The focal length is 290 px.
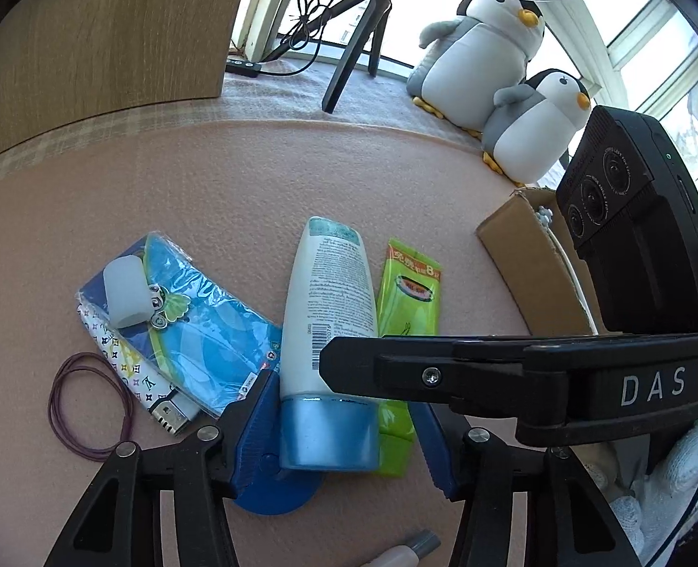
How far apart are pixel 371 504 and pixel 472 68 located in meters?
0.50

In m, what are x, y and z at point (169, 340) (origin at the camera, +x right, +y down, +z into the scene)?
(-0.080, 0.024, 0.111)

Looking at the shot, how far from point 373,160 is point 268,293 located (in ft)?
0.56

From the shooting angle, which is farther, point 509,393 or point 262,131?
point 262,131

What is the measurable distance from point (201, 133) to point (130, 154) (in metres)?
0.06

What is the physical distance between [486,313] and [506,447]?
0.576ft

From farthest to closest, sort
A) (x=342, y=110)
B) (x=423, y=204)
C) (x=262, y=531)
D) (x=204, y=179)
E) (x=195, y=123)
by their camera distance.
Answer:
1. (x=342, y=110)
2. (x=423, y=204)
3. (x=195, y=123)
4. (x=204, y=179)
5. (x=262, y=531)

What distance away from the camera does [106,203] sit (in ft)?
0.45

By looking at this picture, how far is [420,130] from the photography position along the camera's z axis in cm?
34.2

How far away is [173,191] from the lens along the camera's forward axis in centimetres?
16.0

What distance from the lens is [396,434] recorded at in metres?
0.12

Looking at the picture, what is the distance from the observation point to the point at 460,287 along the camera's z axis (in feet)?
0.73

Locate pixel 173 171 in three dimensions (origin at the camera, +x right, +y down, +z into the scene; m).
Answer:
(-0.120, -0.079, 0.167)

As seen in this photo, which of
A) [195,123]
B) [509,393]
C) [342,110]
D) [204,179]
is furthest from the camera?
[342,110]

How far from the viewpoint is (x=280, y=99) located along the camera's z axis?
256 millimetres

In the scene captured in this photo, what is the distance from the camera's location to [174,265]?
0.13 m

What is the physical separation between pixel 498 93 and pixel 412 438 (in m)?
0.42

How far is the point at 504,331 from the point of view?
0.22m

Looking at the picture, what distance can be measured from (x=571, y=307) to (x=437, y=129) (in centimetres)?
30.4

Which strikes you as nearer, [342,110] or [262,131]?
[262,131]

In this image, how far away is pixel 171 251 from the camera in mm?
136

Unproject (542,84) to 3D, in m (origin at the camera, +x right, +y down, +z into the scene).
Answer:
(0.269, -0.282, 0.271)
